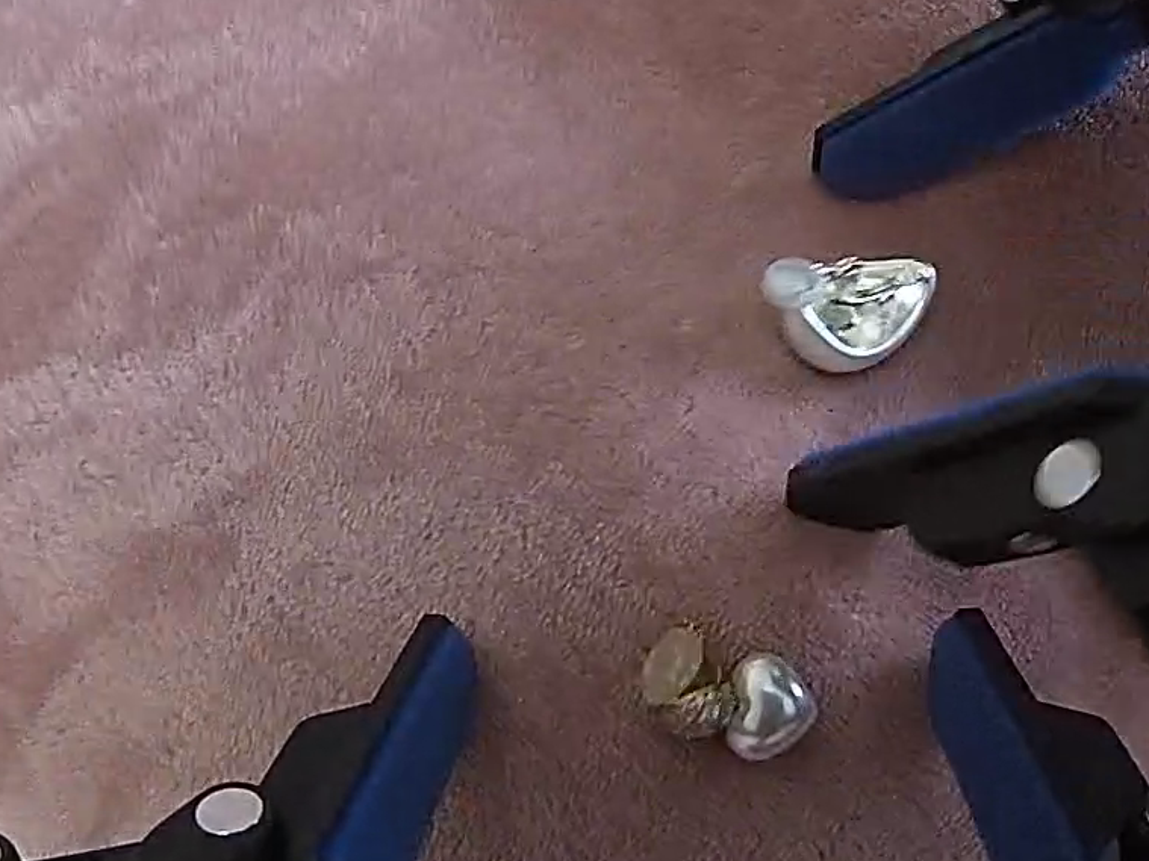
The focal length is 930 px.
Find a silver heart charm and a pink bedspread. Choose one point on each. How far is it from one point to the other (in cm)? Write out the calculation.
Silver heart charm: pixel (853, 315), depth ≈ 13.7 cm
Pink bedspread: pixel (230, 109), depth ≈ 15.4 cm
Gap in the image plane ≈ 11.8 cm
Depth gap = 15.4 - 13.7 = 1.7 cm
Distance = √(gap in the image plane² + depth gap²) = √(11.8² + 1.7²) = 11.9 cm
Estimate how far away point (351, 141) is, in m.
0.151
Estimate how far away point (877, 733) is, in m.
0.116
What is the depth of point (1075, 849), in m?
0.064
